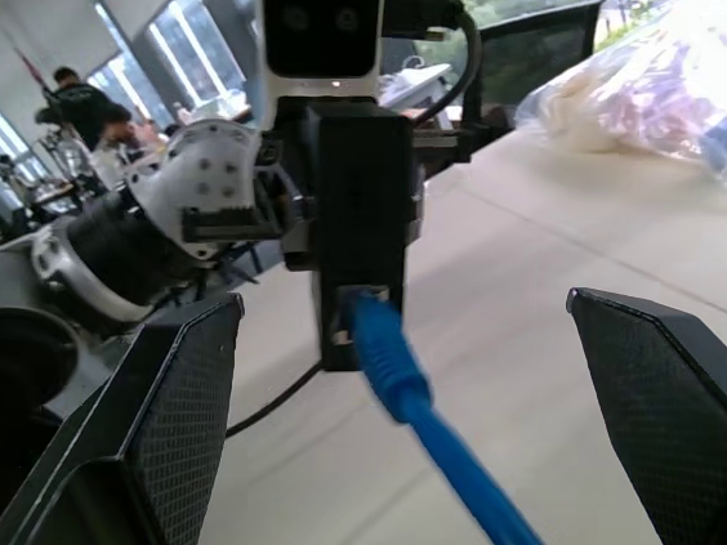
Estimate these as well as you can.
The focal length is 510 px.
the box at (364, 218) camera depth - 5.2 inches.
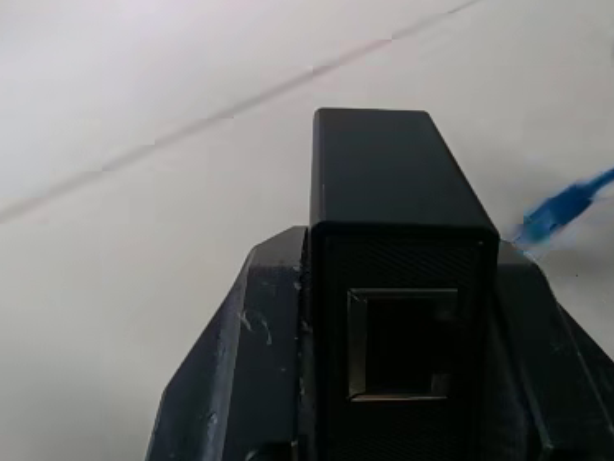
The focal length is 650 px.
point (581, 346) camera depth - 2.6 inches.
